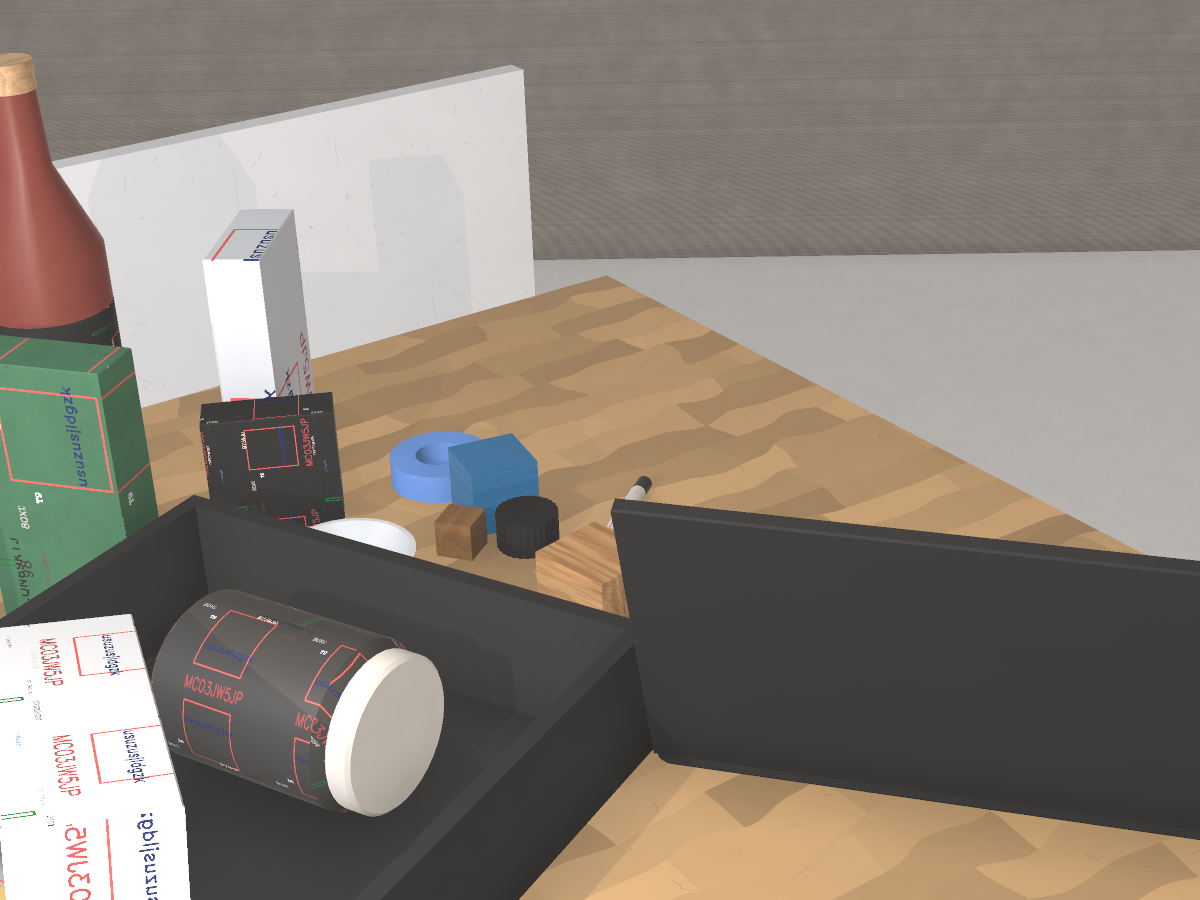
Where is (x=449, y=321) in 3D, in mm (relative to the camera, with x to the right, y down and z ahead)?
(-119, -102, 1455)

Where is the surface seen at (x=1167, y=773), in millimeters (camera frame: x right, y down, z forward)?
(259, 148, 838)

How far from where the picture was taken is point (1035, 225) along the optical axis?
13.127 feet

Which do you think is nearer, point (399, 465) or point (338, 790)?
point (338, 790)

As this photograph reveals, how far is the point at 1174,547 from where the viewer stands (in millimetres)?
2895

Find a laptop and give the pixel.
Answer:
[919,663]

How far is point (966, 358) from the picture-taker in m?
3.550

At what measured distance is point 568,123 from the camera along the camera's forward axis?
393.9 centimetres

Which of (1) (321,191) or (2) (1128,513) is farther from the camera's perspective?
(2) (1128,513)

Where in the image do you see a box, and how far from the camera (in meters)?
[275,457], 1.142 meters

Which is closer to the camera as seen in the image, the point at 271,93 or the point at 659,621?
the point at 659,621

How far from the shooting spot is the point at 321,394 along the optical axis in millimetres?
1158

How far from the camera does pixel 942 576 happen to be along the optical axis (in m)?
0.775

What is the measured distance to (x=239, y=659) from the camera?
34.81 inches

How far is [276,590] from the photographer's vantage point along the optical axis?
1.035 m

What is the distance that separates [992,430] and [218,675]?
2.553 metres

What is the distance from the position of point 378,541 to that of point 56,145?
315.2 cm

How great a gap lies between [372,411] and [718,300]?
258.1cm

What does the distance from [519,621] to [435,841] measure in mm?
194
